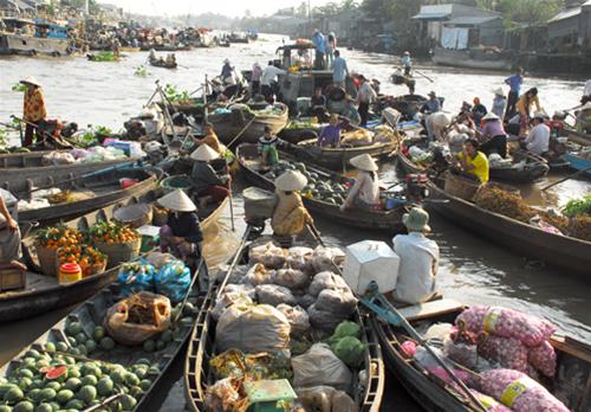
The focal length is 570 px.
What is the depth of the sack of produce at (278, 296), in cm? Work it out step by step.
Edges: (255, 291), (296, 299)
Real size ≈ 42.4 cm
Size in pixels = √((296 - 255)² + (299 - 291)²) = 42 px
Distance from the camera = focal length × real size / size in pixels = 570 × 42.4 / 42 = 575.4 cm
